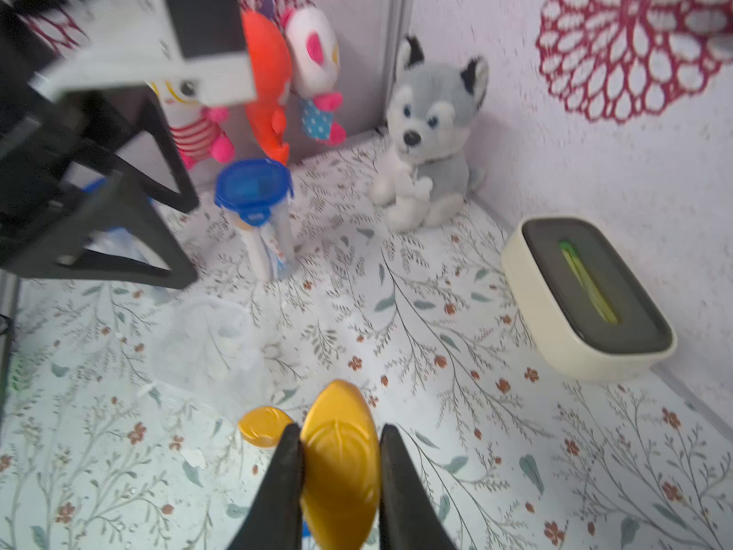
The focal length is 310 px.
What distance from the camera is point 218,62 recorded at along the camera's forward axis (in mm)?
139

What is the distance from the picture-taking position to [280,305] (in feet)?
1.38

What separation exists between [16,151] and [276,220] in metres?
0.26

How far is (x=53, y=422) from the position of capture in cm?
31.5

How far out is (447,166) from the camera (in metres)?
0.44

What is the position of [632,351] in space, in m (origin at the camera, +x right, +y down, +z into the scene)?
(0.273, 0.073, 0.343)

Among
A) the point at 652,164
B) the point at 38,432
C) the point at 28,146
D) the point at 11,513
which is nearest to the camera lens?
the point at 28,146

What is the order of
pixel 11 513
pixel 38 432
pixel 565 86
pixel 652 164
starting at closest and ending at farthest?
pixel 11 513, pixel 38 432, pixel 652 164, pixel 565 86

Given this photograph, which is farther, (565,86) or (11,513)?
(565,86)

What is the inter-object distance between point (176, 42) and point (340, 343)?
0.33 meters

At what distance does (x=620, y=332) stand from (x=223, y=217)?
56.2 cm

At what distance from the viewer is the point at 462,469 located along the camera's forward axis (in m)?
0.33

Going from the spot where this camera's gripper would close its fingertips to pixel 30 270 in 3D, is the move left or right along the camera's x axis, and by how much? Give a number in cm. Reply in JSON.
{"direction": "left", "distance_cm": 14.7}

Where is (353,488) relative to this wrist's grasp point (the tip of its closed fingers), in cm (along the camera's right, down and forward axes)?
(0.4, 0.4, -1.4)

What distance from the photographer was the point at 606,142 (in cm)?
40.5

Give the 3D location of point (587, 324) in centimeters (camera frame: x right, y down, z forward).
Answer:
(24.0, 5.0, 35.9)

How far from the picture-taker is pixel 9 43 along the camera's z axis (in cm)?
10.2

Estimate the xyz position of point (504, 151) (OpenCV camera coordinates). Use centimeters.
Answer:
(22.5, -19.2, 52.6)

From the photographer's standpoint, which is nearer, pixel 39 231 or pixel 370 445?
pixel 370 445

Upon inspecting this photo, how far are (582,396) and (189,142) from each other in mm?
639

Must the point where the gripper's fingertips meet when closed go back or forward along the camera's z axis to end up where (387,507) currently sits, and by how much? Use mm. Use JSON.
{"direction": "back", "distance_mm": 26}

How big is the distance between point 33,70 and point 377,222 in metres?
0.44

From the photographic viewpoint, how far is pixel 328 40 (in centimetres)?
47.1

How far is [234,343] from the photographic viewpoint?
38.4cm

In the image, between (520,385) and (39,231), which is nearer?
(39,231)

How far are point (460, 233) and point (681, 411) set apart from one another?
323mm

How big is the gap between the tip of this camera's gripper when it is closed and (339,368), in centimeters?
29.0
